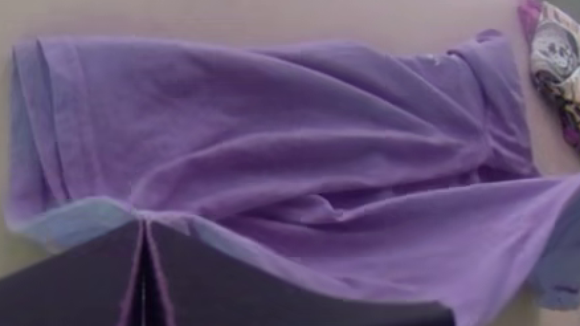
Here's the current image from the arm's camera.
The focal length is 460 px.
The photo places the point at 72,186 at a depth of 23.3 cm.
The depth at the point at 420,45 is 49.1 cm.
In camera coordinates, the point at 207,7 has a depth of 34.1 cm.
